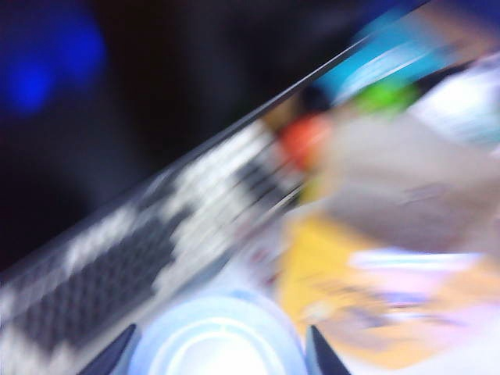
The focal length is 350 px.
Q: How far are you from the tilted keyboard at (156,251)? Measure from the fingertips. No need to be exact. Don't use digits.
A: forty centimetres
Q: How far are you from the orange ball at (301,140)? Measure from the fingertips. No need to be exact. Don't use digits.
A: forty-one centimetres
